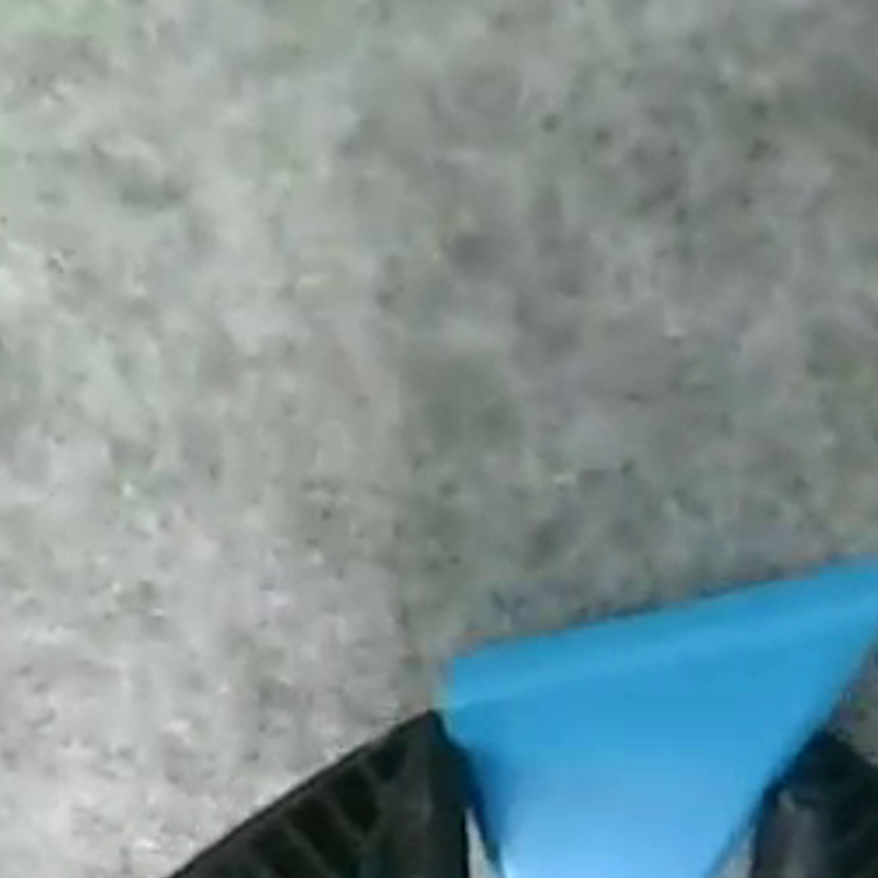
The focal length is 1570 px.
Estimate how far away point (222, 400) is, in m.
0.116
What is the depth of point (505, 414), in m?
0.114
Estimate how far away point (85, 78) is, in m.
0.110
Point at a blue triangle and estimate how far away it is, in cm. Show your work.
Pixel: (655, 715)
Endpoints: (482, 650), (747, 833)
Span in pixels = √((747 - 482)² + (833 - 650)²) = 322 px
True span ≈ 2.4 cm
Depth = focal length · true span / span in pixels = 1570 · 2.4 / 322 = 11.7 cm
